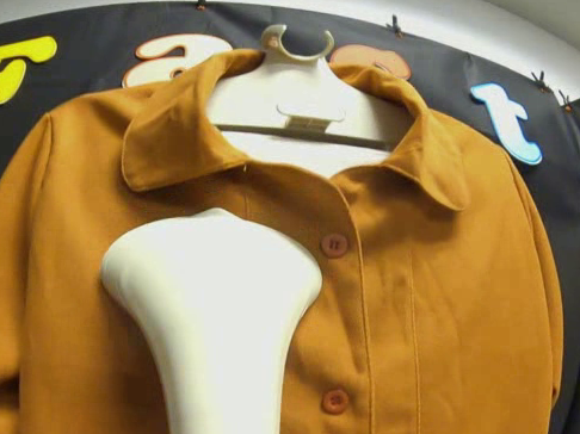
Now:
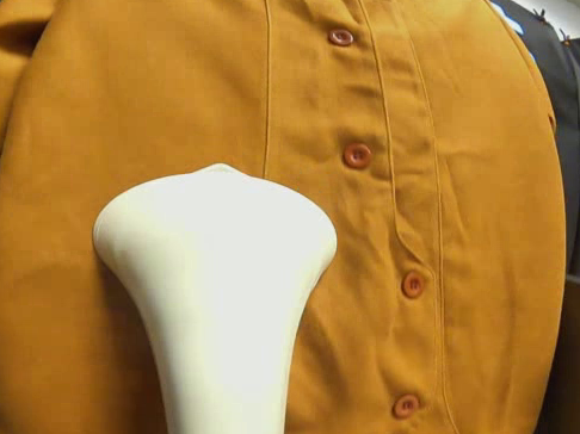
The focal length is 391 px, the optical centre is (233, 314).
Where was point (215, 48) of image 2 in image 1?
hidden
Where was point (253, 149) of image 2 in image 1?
out of view
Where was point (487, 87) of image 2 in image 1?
[493, 389]
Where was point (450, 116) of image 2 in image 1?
out of view
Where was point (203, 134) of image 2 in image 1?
out of view
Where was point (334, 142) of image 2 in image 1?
out of view
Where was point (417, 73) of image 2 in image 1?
[415, 415]
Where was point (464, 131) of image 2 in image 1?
out of view
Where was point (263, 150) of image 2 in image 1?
out of view
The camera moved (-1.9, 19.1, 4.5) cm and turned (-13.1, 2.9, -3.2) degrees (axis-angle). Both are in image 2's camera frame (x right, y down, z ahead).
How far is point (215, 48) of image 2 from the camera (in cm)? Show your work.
In image 1: hidden, so can't triangulate
Depth ≈ 16.1 cm
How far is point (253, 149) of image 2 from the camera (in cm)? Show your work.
In image 1: out of view, so can't triangulate
Depth ≈ 17.5 cm
